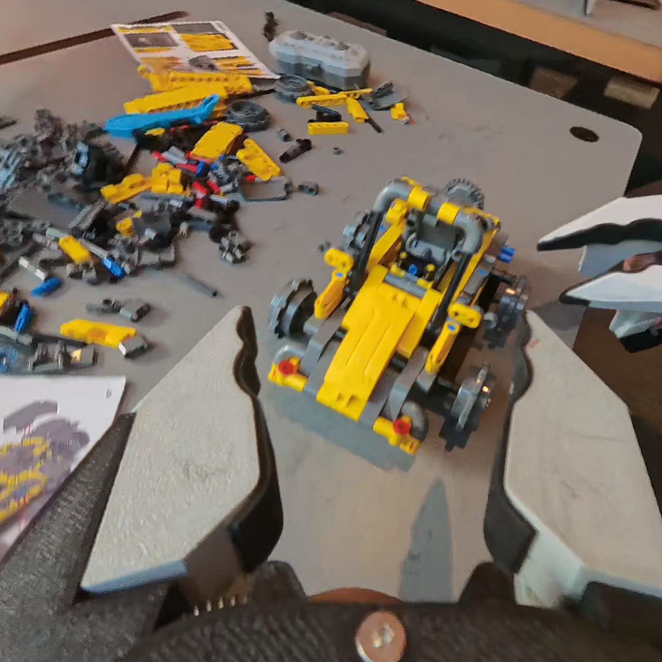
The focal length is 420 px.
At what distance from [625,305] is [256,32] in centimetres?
57.8

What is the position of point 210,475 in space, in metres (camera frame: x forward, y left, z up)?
(0.077, 0.020, -0.026)

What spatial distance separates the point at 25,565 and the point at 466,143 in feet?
1.552

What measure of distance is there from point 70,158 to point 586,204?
439 millimetres

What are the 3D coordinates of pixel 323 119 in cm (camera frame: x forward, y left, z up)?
(42.8, 0.2, 20.9)

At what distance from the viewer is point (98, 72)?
0.467 meters

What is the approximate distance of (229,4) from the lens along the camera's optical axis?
0.631 m

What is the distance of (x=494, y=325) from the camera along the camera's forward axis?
258 mm

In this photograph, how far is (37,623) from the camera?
59mm

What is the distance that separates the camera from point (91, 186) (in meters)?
0.335

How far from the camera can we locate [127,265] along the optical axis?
0.944 feet

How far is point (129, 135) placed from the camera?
15.48 inches

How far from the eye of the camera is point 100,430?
222 millimetres

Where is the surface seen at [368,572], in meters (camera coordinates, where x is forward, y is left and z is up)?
(0.181, -0.019, -0.108)

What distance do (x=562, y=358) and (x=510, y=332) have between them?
0.612 feet

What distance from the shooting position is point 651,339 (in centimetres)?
26.6
